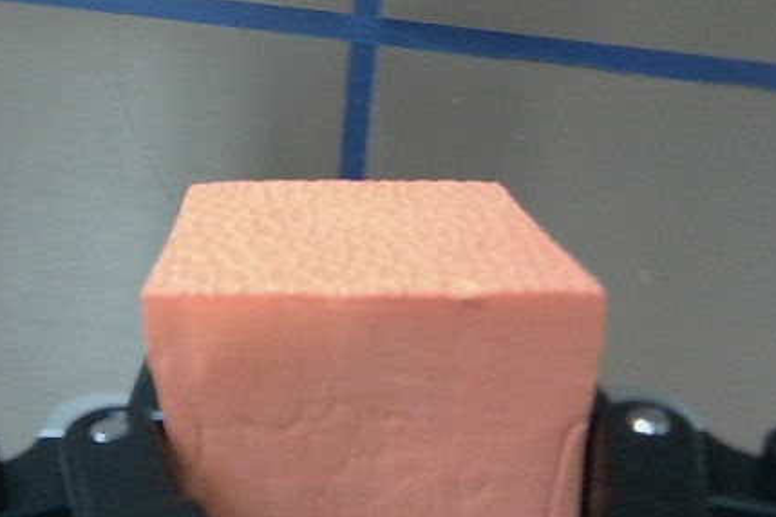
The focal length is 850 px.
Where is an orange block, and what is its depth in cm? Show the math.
Pixel: (377, 349)
Endpoints: (154, 378), (596, 378)
Apparent size = 596 - 154 = 442 px
Physical size ≈ 5.6 cm
Distance = focal length · physical size / apparent size = 850 · 5.6 / 442 = 10.8 cm
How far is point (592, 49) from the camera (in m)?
0.293
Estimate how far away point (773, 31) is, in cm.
28.9
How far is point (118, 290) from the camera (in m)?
0.314
